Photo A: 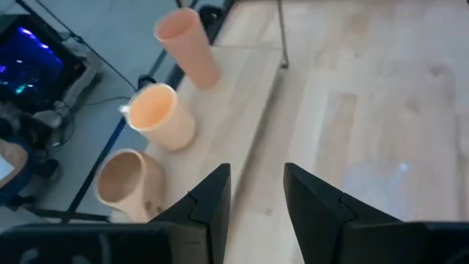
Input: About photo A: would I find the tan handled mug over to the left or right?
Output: left
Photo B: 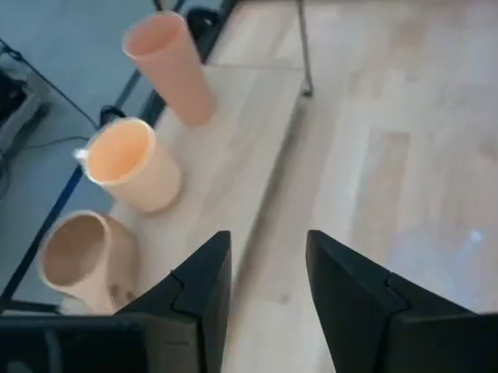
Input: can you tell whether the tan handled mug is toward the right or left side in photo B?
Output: left
